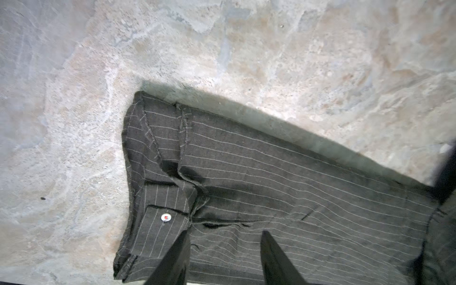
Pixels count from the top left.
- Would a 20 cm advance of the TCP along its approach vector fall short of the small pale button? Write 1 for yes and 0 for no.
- 0
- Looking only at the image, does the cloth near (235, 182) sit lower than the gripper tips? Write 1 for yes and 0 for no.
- 0
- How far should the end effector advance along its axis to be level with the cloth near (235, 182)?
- 9.8 cm
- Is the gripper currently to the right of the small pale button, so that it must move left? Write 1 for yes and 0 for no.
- 1
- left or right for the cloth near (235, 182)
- Right
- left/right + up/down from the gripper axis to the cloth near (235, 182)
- Right by 1.5 cm, down by 4.0 cm
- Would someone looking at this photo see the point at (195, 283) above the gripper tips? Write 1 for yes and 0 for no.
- 0
